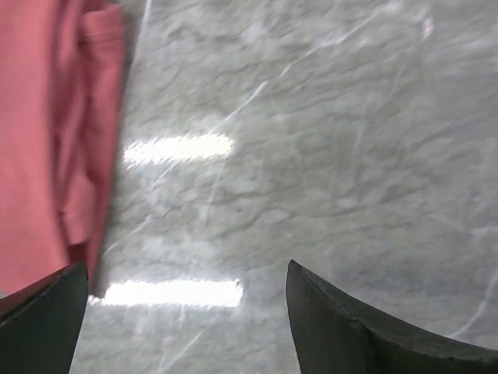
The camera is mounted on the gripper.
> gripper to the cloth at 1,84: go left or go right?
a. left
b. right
a.
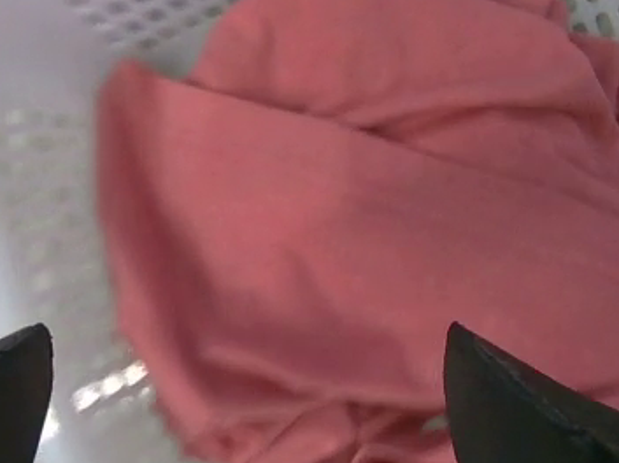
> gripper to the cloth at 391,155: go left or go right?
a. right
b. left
a.
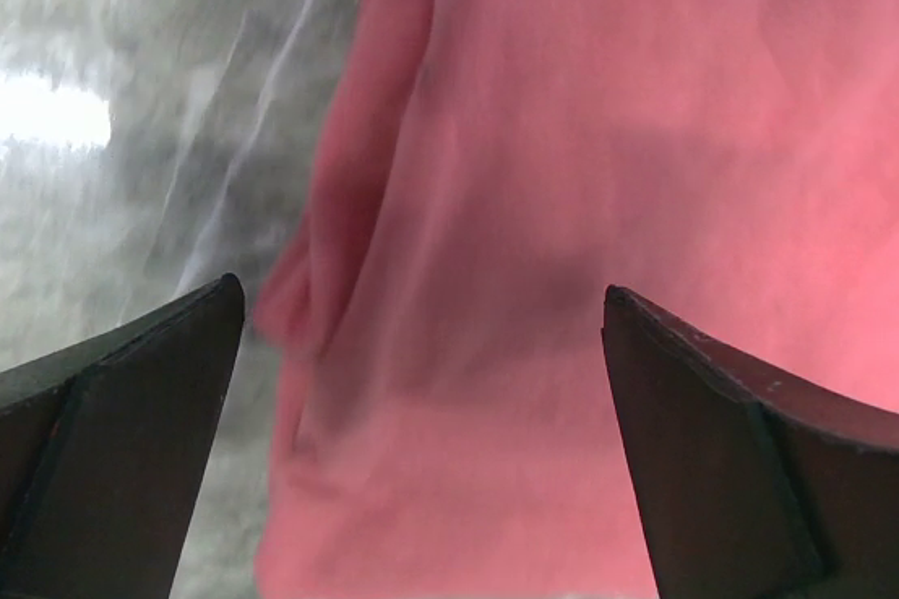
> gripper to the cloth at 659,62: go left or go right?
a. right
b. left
a.
